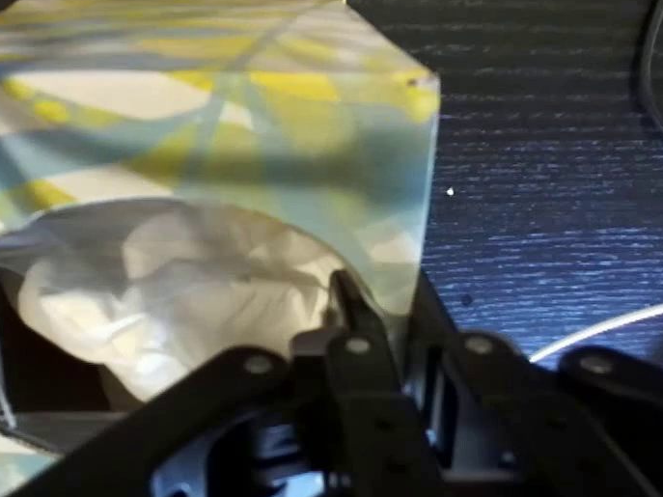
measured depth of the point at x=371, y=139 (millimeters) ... 134
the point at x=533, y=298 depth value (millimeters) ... 321
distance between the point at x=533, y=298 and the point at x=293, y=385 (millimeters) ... 219
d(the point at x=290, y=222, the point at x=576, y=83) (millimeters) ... 180
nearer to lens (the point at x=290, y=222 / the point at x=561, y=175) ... point at x=290, y=222
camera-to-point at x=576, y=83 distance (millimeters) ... 278
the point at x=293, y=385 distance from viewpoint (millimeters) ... 124
